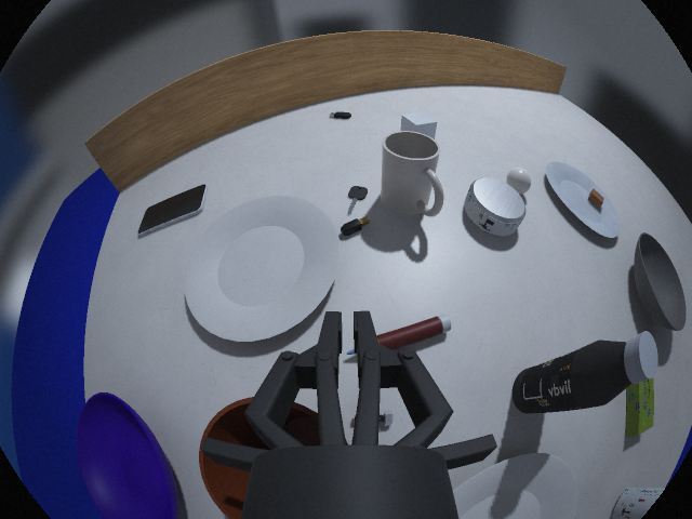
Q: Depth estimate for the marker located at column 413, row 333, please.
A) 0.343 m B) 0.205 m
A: B) 0.205 m
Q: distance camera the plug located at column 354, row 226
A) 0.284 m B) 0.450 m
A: A) 0.284 m
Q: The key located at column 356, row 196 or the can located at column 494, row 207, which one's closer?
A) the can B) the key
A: A) the can
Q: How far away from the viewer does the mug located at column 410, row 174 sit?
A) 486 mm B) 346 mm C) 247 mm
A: C) 247 mm
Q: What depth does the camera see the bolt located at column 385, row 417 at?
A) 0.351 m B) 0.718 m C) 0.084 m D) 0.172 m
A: D) 0.172 m
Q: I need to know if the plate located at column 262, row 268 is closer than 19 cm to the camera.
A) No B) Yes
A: A) No
